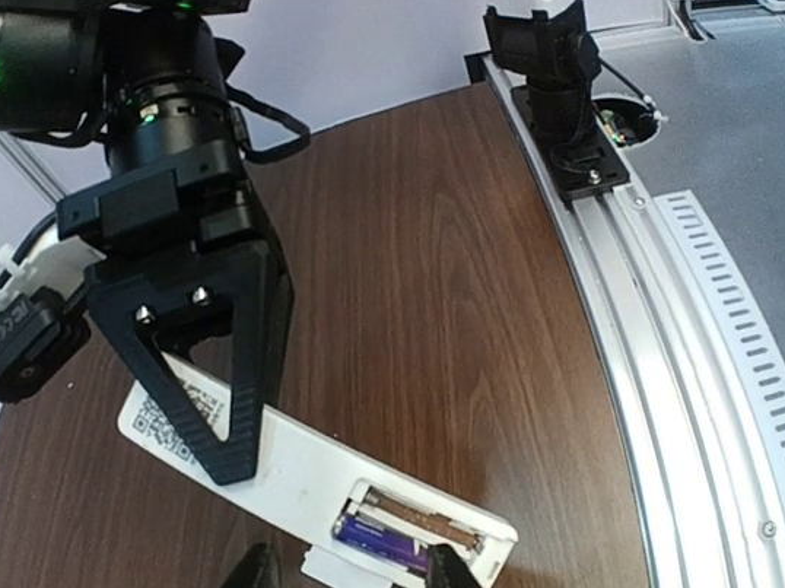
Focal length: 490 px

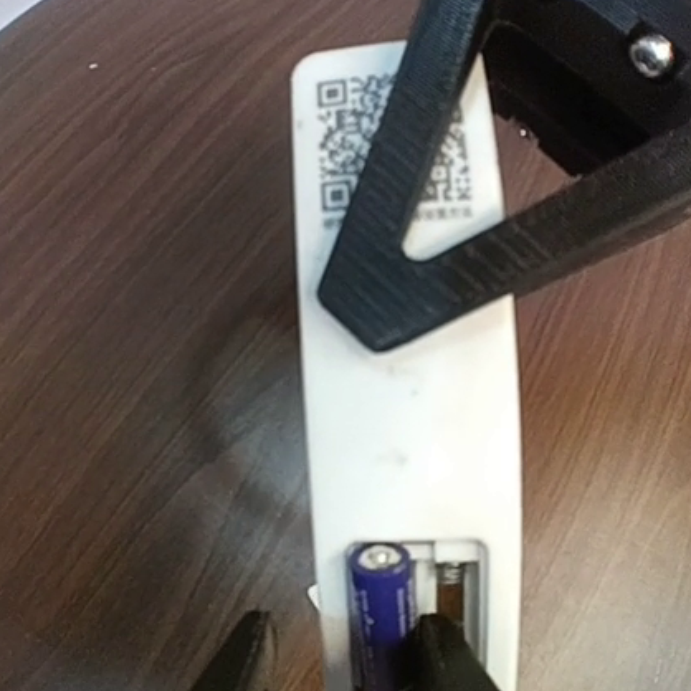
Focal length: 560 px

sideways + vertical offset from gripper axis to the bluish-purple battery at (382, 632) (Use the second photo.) Right: 0.6 cm, up: 1.2 cm.
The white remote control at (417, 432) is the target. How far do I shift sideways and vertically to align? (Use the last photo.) Right: 1.1 cm, up: 3.9 cm.
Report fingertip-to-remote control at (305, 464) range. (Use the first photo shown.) Around 6.8 cm.
